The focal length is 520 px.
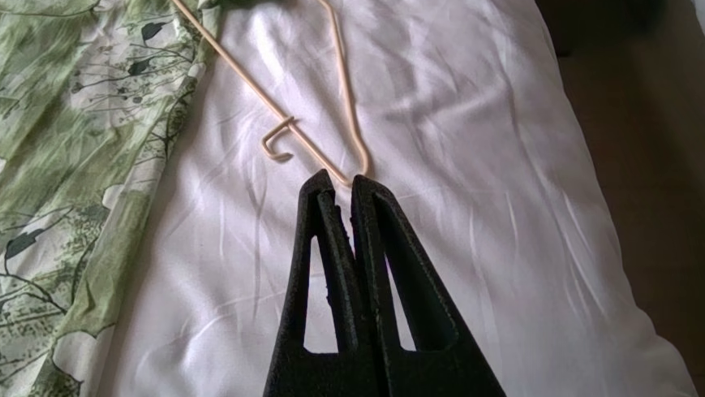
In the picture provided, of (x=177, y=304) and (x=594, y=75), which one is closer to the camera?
(x=177, y=304)

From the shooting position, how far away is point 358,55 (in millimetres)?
398

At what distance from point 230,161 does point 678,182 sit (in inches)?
47.65

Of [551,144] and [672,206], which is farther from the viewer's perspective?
[672,206]

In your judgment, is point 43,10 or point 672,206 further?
point 672,206

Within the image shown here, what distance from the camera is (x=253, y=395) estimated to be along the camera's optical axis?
24.8 cm

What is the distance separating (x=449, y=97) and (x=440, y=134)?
3.7 cm

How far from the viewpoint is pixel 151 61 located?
15.38 inches

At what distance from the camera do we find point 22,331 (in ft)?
0.798

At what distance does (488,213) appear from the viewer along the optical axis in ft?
1.044

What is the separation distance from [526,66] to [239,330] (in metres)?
0.294

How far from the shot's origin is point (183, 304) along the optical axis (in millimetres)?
264

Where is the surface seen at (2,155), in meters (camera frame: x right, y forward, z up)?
(-0.221, 0.311, 0.027)

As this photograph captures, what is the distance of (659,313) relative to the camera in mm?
1061

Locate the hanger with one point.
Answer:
[242,71]

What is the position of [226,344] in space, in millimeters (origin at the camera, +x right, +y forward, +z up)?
(-64, 257, -73)

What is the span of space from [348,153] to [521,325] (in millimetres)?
142

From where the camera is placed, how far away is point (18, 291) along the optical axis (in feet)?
0.840
